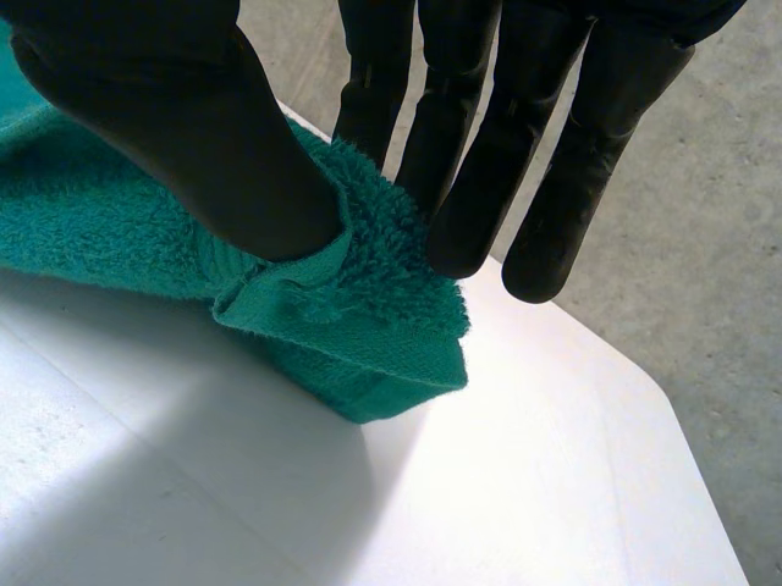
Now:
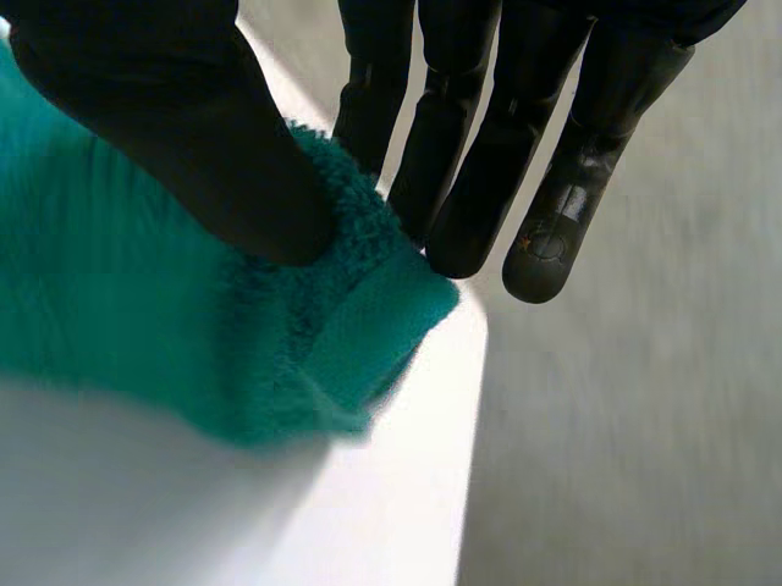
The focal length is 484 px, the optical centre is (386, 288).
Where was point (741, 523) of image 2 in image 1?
out of view
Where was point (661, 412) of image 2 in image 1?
out of view
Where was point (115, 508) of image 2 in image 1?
out of view
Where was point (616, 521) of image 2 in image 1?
out of view
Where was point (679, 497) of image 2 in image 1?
out of view
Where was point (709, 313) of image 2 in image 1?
out of view
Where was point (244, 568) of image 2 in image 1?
out of view
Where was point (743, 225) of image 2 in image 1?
out of view
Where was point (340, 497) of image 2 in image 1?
out of view
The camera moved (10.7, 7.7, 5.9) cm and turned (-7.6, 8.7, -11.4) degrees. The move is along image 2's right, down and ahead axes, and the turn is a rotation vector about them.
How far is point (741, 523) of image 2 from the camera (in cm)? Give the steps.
Match in image 1: out of view, so can't triangulate
Depth by eye ≈ 67.5 cm
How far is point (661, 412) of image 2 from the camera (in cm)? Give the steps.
Match in image 1: out of view, so can't triangulate
Depth by eye ≈ 64.9 cm
